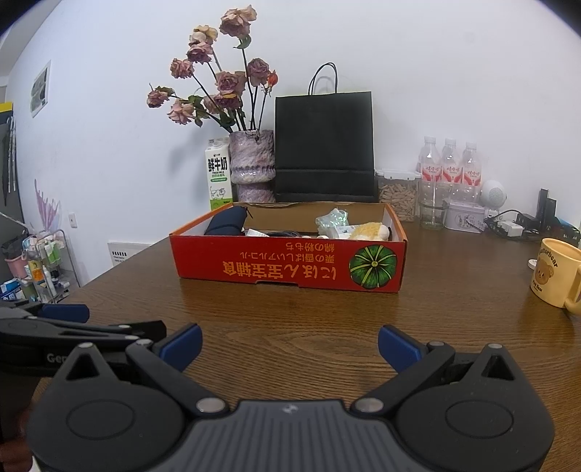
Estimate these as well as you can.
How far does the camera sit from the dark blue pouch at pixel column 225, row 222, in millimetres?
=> 428 mm.
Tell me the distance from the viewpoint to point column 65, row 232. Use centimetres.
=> 131.5 cm.
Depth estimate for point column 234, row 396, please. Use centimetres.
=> 19.8 cm.
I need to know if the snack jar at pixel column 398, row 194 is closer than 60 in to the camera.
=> Yep.
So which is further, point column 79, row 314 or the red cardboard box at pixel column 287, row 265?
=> The red cardboard box at pixel column 287, row 265.
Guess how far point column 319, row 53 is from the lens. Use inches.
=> 24.1 in.
